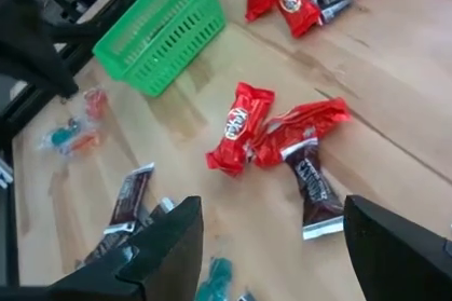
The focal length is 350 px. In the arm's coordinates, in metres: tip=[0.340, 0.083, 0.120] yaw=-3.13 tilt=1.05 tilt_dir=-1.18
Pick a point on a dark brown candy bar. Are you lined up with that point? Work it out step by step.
Dark brown candy bar: at (322, 218)
Where the gripper would land if lowered vertically: (386, 289)
Offset right in the image ≈ -0.028 m
Offset up in the image ≈ 0.045 m
Image right, in the arm's axes = (cos(yaw), sin(yaw)) = (cos(-3.13), sin(-3.13)) = (-1.000, -0.012)
Image up, in the arm's axes = (-sin(yaw), cos(yaw)) = (0.012, -1.000)
Move = offset right * image right + offset up * image up = -0.028 * (-1.000, -0.012) + 0.045 * (0.012, -1.000) = (0.029, -0.045) m
Target = tip + move = (0.340, 0.083) + (0.029, -0.045) = (0.369, 0.038) m
Length of the move = sqrt(0.029^2 + (-0.045)^2) = 0.054 m
Lined up (within 0.02 m)? 0.054 >= 0.02, so no
